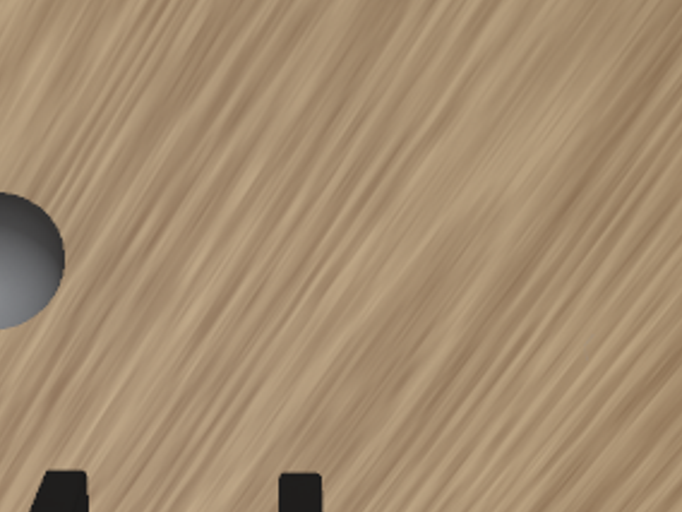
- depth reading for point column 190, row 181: 207 millimetres.
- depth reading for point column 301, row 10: 194 millimetres.
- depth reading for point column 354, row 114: 204 millimetres.
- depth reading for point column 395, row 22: 196 millimetres.
